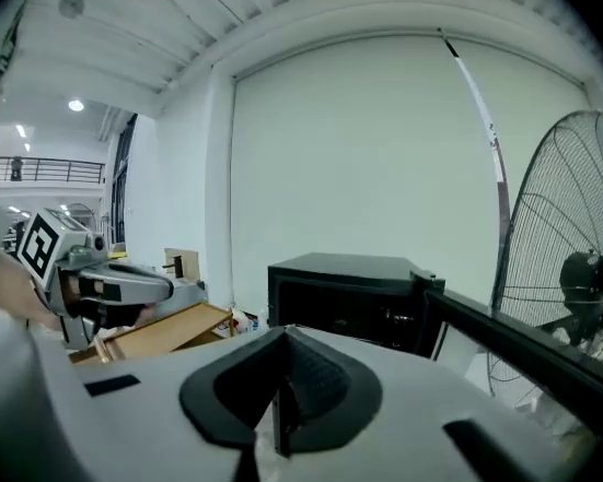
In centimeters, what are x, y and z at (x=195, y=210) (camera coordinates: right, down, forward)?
(-79.3, -24.0, 108.5)

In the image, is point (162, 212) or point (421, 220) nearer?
point (421, 220)

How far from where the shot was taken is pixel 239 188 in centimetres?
119.2

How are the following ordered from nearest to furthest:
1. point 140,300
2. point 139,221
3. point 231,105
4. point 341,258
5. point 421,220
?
1. point 140,300
2. point 341,258
3. point 421,220
4. point 231,105
5. point 139,221

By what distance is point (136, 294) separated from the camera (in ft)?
0.33

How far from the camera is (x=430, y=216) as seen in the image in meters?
0.76

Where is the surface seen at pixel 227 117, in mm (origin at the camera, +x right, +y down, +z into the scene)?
(-611, -1082, 1154)

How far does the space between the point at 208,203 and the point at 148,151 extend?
1.65 m

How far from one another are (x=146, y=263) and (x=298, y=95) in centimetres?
242.5

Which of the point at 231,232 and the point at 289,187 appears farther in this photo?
the point at 231,232

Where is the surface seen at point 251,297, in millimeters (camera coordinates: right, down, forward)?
(-388, 445, 1201)

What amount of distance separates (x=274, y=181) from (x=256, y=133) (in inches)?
17.57

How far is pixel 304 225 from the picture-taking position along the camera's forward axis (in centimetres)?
101.6

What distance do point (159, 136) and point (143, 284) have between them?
236.5cm

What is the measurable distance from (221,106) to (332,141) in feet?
3.36

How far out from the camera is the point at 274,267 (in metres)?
0.42

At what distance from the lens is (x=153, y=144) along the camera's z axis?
1.41 m

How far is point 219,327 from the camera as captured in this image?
1101mm

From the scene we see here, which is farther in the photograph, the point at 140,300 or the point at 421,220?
the point at 421,220

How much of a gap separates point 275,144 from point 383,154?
703 mm

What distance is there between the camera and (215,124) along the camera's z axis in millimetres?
1059

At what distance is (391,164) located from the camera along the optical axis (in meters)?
0.82

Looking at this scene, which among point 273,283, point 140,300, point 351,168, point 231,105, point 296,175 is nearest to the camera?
point 140,300
